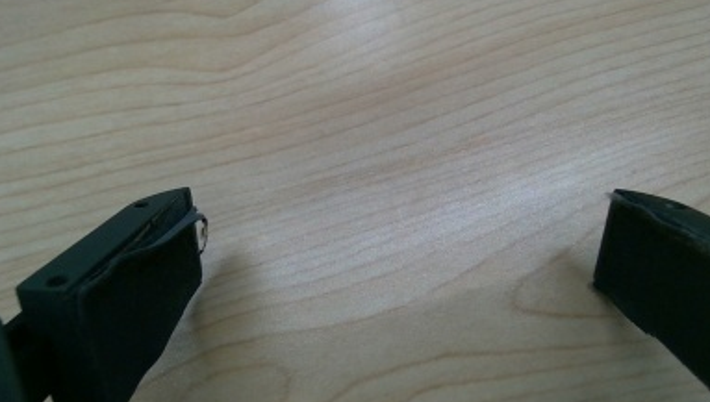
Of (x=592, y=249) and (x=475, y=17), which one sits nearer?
(x=592, y=249)

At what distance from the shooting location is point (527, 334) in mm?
94

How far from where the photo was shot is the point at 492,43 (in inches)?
5.11

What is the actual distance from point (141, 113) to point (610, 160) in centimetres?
14.0

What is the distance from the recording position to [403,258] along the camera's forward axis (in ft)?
0.34

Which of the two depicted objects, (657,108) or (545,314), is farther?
(657,108)

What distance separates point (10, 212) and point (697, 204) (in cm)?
18.9

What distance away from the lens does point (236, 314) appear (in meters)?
0.10

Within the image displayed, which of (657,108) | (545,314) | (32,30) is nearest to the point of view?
(545,314)

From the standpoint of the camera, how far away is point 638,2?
135mm

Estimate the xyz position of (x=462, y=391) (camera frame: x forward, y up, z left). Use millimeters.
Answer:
(90, -43, -24)

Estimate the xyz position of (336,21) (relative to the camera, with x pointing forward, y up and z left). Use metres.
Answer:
(0.138, 0.062, 0.006)

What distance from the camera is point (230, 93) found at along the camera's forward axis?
0.13 m

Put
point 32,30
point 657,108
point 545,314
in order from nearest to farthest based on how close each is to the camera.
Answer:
point 545,314 → point 657,108 → point 32,30

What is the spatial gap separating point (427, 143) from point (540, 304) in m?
0.05

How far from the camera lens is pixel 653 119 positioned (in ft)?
0.38

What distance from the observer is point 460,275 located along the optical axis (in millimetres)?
100

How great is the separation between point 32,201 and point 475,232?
4.93 inches

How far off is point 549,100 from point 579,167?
2.3 centimetres

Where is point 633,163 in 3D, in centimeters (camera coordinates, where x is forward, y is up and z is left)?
(11.0, 1.0, -7.7)

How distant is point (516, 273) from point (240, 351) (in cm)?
7.0

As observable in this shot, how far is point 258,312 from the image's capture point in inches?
3.92
